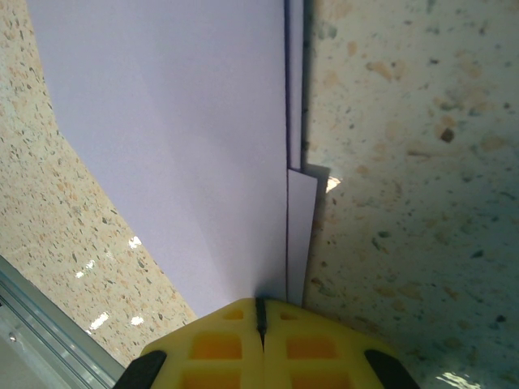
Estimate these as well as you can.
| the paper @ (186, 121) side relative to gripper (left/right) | left |
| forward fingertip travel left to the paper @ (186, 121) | 12 mm |
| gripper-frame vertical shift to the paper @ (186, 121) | up by 54 mm |
